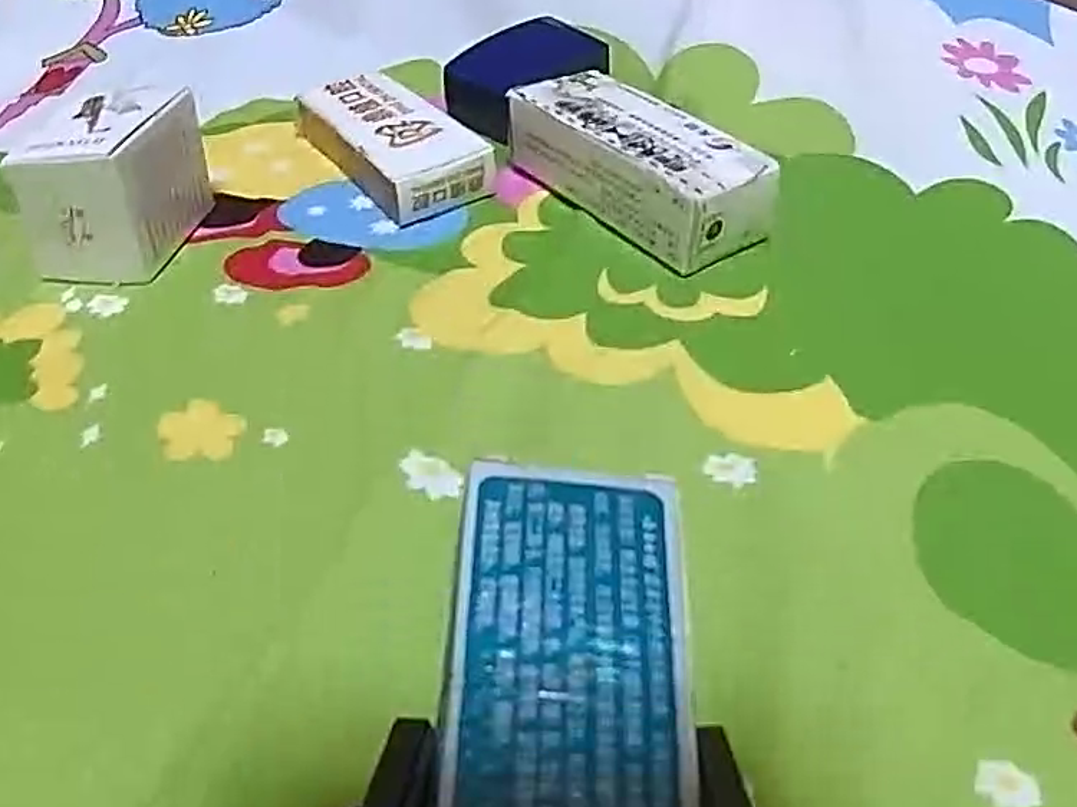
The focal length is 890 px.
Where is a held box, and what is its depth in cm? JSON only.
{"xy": [567, 704], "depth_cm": 10.9}
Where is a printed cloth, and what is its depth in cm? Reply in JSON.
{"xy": [117, 661], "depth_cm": 13.8}
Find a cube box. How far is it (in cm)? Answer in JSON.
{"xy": [105, 187], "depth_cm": 18.7}
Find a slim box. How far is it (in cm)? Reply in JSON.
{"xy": [392, 151], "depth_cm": 22.3}
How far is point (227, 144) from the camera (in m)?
0.263
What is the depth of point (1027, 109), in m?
0.238
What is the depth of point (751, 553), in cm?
15.5
